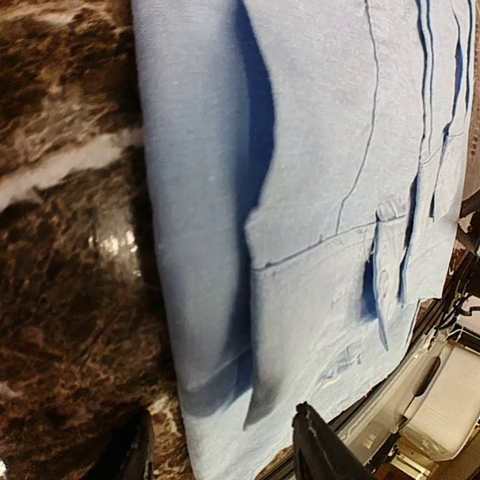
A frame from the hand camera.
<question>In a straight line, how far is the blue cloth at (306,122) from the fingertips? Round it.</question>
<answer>I estimate 3 inches.</answer>
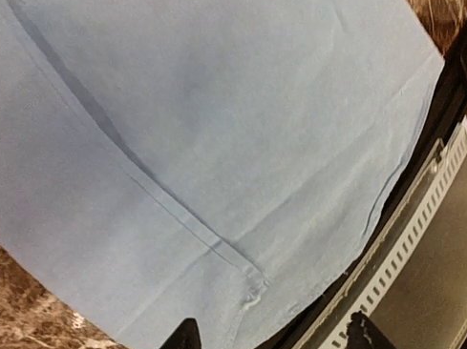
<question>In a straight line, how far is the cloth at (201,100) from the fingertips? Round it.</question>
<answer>I estimate 5 inches.</answer>
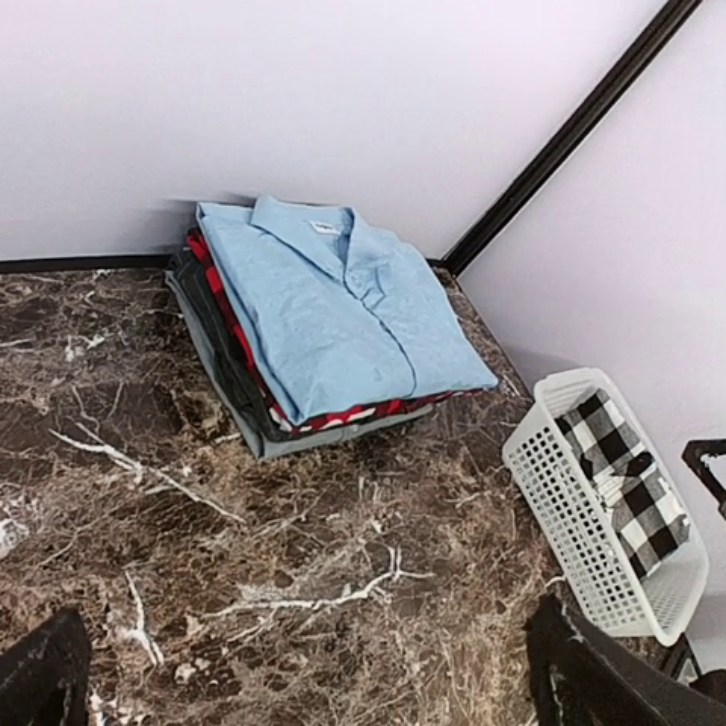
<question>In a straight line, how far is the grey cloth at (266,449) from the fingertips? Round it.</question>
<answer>I estimate 14 inches.</answer>
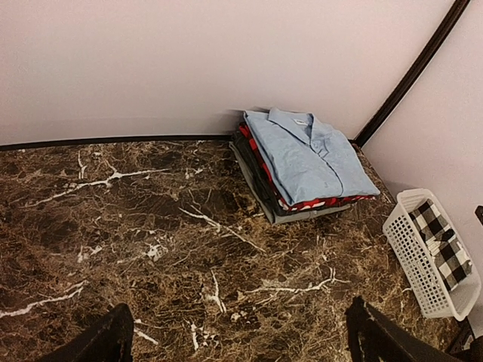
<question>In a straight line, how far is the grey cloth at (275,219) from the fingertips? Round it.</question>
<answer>I estimate 15 inches.</answer>
